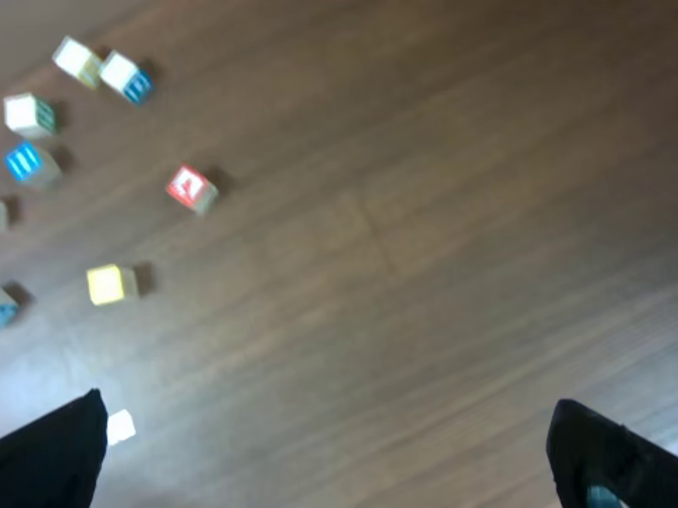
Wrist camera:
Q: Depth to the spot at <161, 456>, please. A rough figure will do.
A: Close to 42 centimetres.
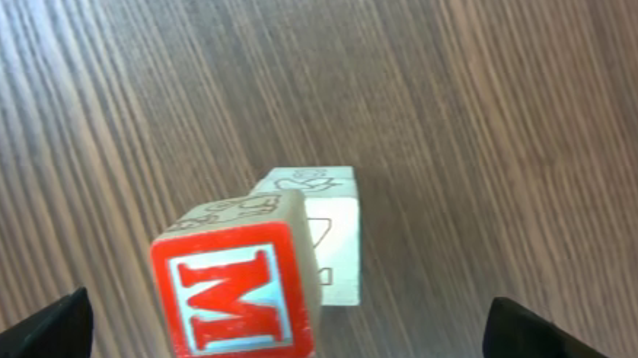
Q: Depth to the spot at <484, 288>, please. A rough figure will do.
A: Close to 19 centimetres.
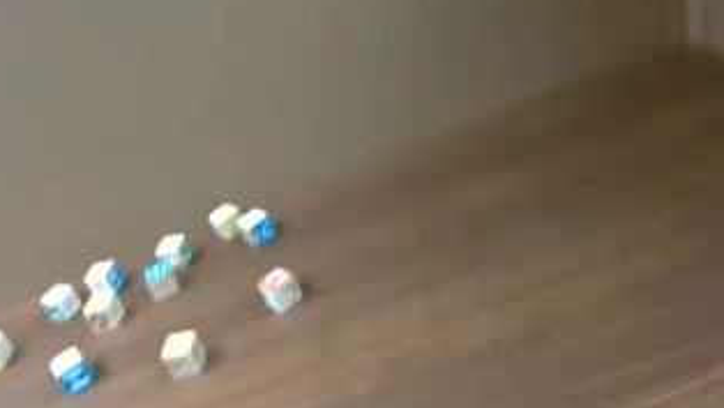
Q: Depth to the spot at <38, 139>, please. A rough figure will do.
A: Close to 87 centimetres.
